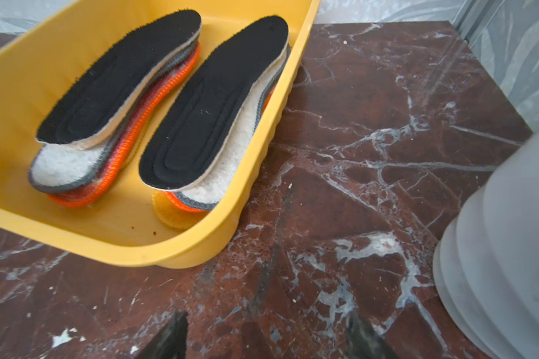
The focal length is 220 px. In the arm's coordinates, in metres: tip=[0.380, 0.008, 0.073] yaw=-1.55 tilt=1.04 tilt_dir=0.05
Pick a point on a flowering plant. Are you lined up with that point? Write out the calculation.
Flowering plant: pixel (516, 236)
Spot straight below the gripper: (269, 331)
Offset right in the image ≈ 0.101 m
Offset up in the image ≈ 0.027 m
Image right, in the arm's axes = (cos(yaw), sin(yaw)) = (cos(-1.55), sin(-1.55)) = (0.021, -1.000)
Image up, in the arm's axes = (-sin(yaw), cos(yaw)) = (1.000, 0.021)
Move = offset right × image right + offset up × image up = 0.101 × (0.021, -1.000) + 0.027 × (1.000, 0.021) = (0.029, -0.100) m
New position = tip + move = (0.380, 0.008) + (0.029, -0.100) = (0.409, -0.092) m
Distance to move = √(0.029² + (-0.100)²) = 0.104 m
Lined up (within 0.02 m)? 0.104 ≥ 0.02, so no
